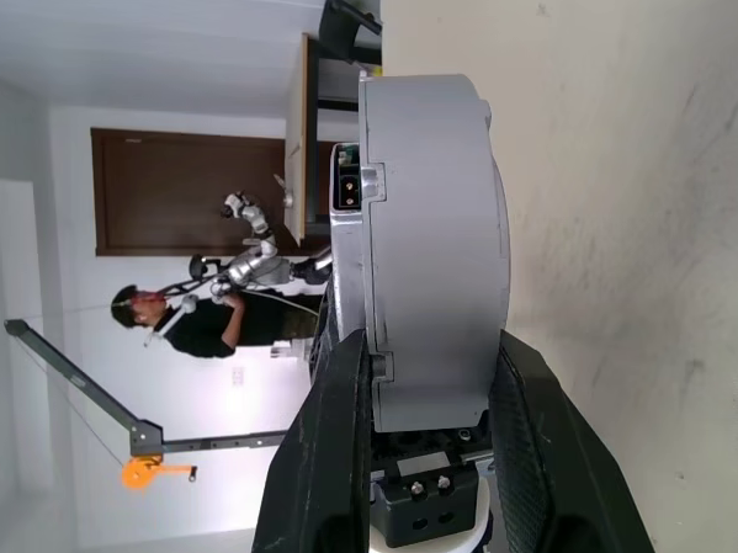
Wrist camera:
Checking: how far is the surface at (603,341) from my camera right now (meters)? It's about 0.230 meters away.
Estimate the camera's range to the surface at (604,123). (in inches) Roughly 8.8 inches from the viewpoint.
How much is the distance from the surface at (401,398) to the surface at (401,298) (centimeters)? About 2.2 centimeters.
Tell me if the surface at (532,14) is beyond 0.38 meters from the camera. No
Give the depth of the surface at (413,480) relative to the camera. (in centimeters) Close to 16.7 centimeters.
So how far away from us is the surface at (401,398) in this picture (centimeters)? It's 9.5 centimeters away.
